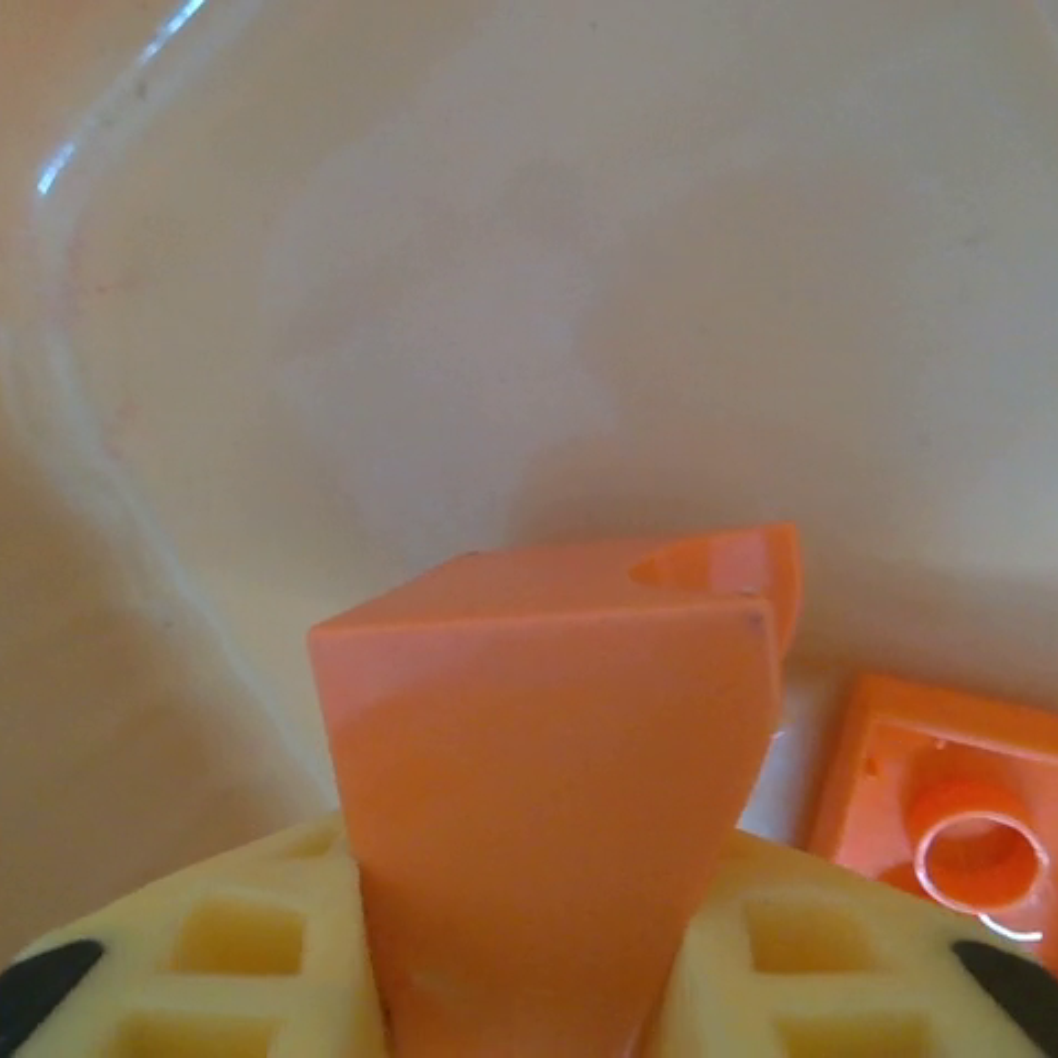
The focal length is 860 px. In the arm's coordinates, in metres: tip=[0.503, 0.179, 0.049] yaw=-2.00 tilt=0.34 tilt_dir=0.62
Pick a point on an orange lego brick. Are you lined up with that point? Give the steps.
Orange lego brick: at (1039, 825)
Where the gripper would land: (526, 845)
Error right in the image ~ 0.053 m
Error up in the image ~ 0.002 m
Image right, in the arm's axes = (cos(yaw), sin(yaw)) = (cos(-2.00), sin(-2.00)) = (-0.416, -0.909)
Image up, in the arm's axes = (-sin(yaw), cos(yaw)) = (0.909, -0.416)
Move = error right * image right + error up * image up = 0.053 * (-0.416, -0.909) + 0.002 * (0.909, -0.416) = (-0.020, -0.049) m
New position = tip + move = (0.503, 0.179) + (-0.020, -0.049) = (0.483, 0.130) m
Length of the move = sqrt((-0.020)**2 + (-0.049)**2) = 0.053 m
Lined up (within 0.02 m)? 0.053 >= 0.02, so no
